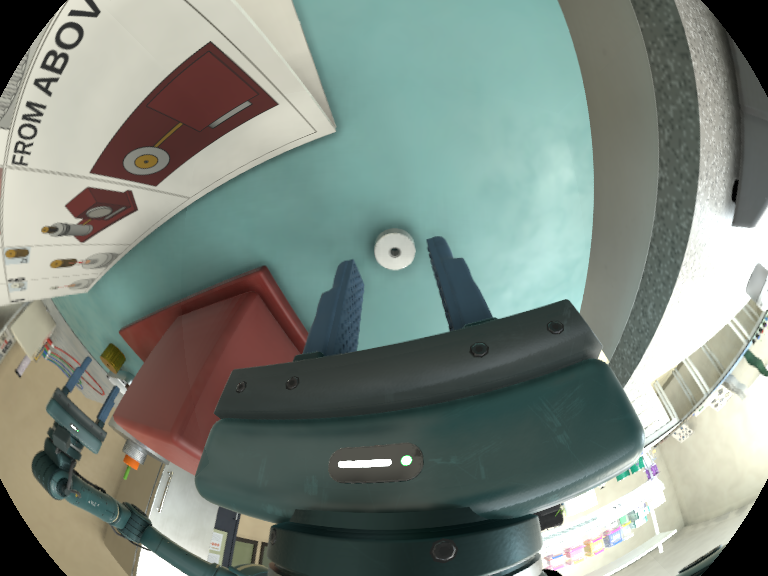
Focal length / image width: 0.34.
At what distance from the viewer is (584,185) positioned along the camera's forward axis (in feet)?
0.442

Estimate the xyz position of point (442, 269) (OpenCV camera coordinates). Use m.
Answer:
(0.026, -0.008, 0.113)

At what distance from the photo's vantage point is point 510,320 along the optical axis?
6.1 centimetres

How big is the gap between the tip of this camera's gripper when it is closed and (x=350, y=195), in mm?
49

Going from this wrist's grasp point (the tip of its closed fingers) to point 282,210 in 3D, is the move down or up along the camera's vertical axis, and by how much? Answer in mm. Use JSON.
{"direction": "up", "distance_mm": 36}

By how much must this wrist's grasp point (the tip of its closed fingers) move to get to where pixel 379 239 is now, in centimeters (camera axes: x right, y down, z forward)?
(-0.9, -1.5, 0.5)

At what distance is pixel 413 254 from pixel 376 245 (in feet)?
0.079

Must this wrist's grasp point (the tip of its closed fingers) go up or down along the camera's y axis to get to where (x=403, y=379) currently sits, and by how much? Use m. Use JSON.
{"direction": "down", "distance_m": 0.036}

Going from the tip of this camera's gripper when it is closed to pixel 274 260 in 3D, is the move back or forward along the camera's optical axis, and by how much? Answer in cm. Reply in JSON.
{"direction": "forward", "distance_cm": 2.3}

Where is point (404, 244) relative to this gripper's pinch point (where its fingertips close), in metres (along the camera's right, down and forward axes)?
(0.007, -0.012, 0.006)

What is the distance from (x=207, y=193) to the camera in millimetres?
144

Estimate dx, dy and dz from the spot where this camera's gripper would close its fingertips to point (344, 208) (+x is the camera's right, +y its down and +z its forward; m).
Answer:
(-0.030, -0.035, 0.002)

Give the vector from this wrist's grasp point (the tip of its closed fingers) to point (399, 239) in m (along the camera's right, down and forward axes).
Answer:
(0.004, -0.015, 0.004)

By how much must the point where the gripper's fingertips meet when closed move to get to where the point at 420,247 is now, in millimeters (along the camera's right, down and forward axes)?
(18, -12, 17)

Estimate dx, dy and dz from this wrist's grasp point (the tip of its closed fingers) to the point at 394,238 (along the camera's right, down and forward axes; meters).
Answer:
(0.001, -0.015, 0.004)

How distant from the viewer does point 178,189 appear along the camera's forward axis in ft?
0.382

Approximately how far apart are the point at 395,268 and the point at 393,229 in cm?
2.6

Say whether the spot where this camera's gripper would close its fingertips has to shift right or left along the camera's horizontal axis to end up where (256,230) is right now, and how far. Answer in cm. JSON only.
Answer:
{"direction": "left", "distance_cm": 9.4}

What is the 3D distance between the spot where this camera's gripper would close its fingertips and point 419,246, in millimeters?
27

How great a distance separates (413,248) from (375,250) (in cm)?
2.4
